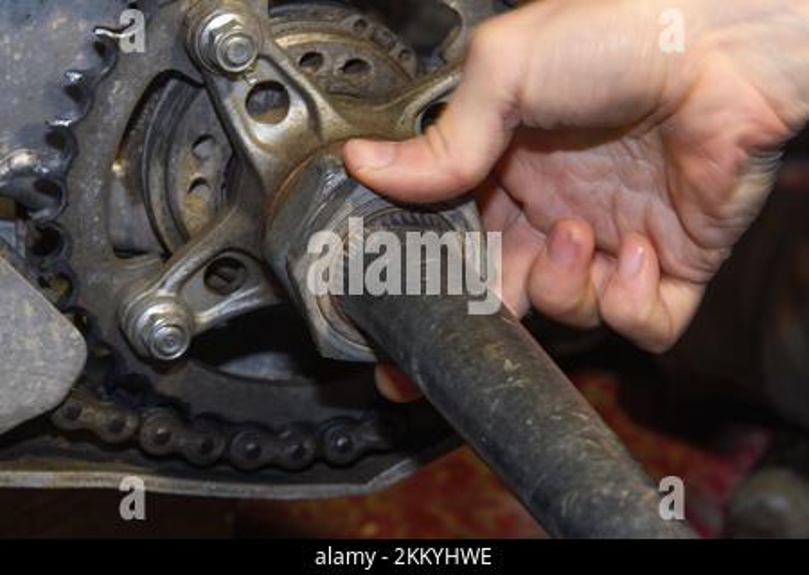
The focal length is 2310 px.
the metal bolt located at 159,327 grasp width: 0.021 m
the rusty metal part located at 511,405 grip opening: 0.031 m
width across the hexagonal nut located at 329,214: 0.061 m
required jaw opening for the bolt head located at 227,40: 0.021 m
